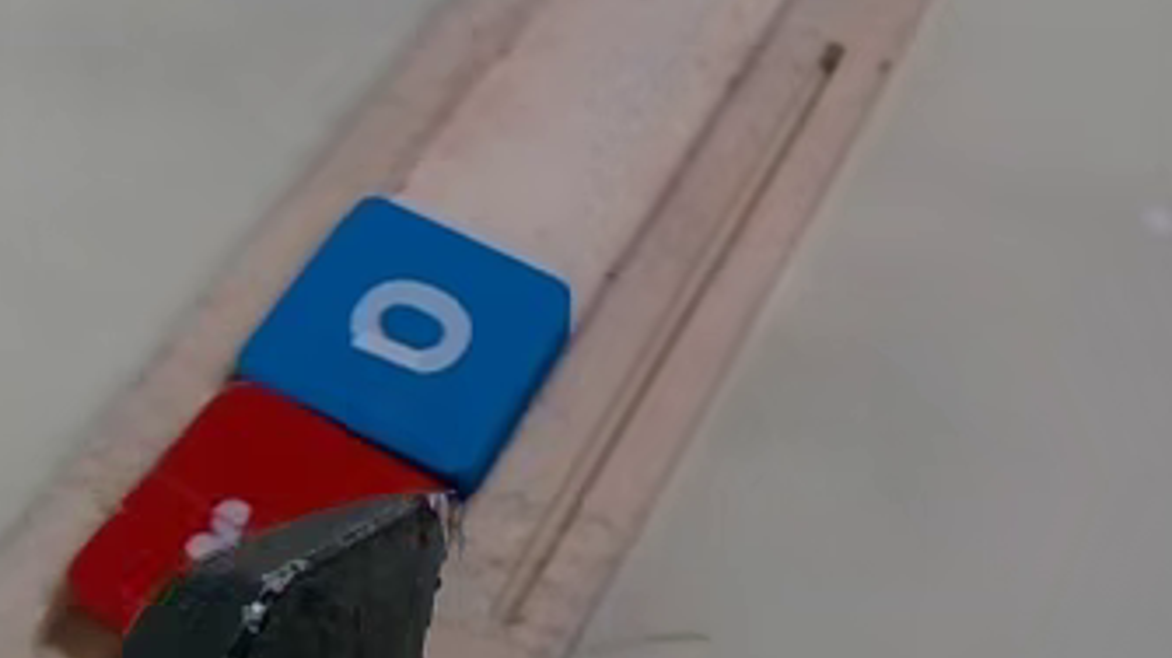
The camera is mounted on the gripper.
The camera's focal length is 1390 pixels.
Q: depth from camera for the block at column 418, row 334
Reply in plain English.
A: In camera coordinates, the block at column 418, row 334 has a depth of 6.5 in.
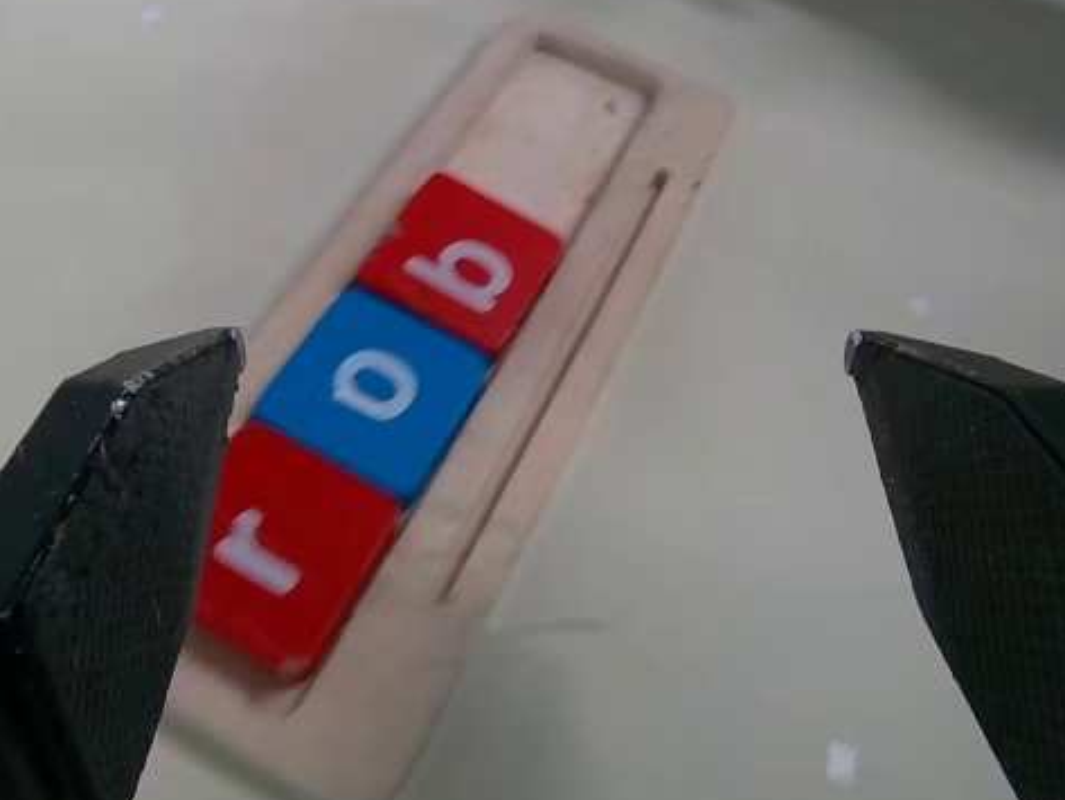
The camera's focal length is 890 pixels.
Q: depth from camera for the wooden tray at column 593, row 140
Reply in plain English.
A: In camera coordinates, the wooden tray at column 593, row 140 has a depth of 7.6 in.
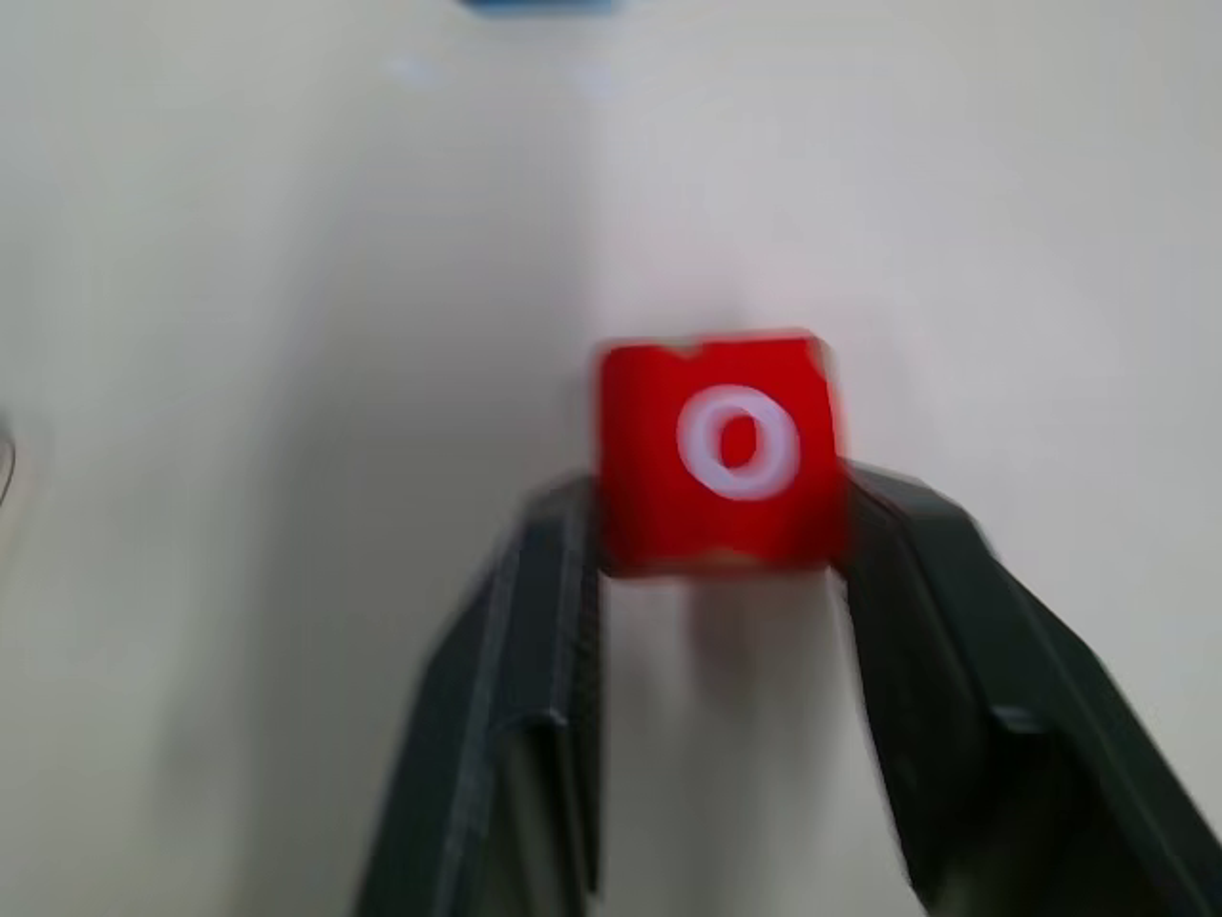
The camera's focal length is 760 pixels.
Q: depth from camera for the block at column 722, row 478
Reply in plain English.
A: In camera coordinates, the block at column 722, row 478 has a depth of 3.7 in.
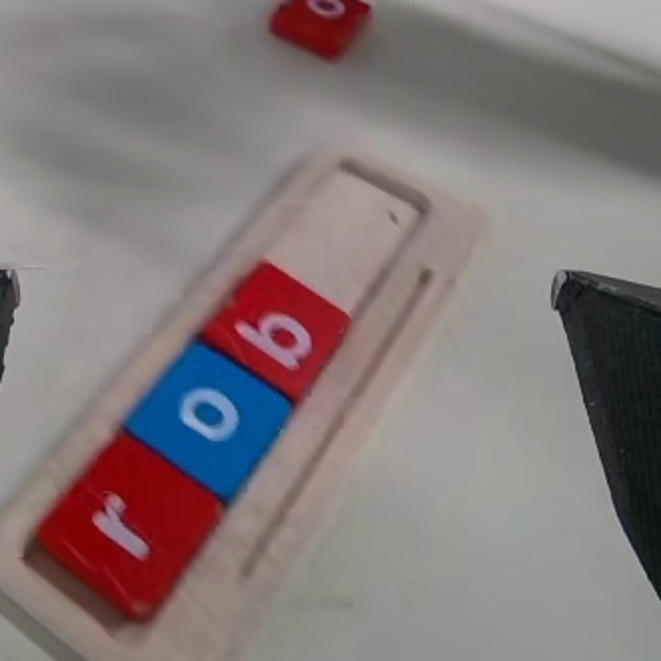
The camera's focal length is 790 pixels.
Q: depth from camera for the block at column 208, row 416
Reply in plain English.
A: In camera coordinates, the block at column 208, row 416 has a depth of 7.5 in.
